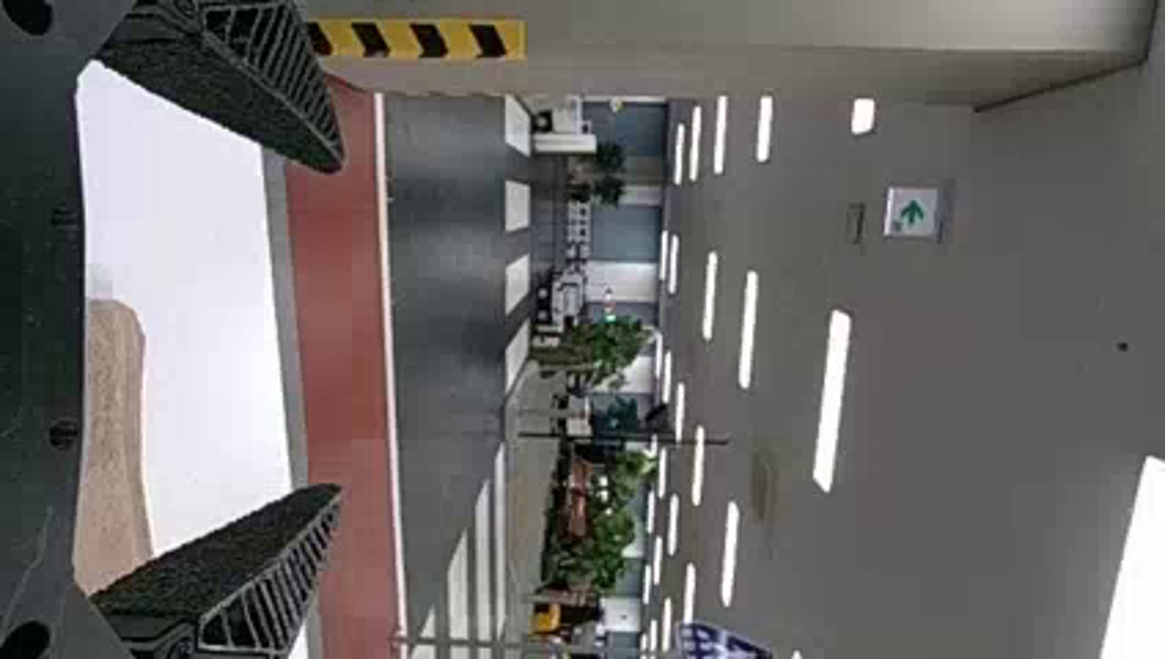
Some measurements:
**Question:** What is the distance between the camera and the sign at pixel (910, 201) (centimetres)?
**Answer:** about 278.2 centimetres

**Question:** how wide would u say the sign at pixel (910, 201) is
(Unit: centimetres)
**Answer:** about 22.7 centimetres

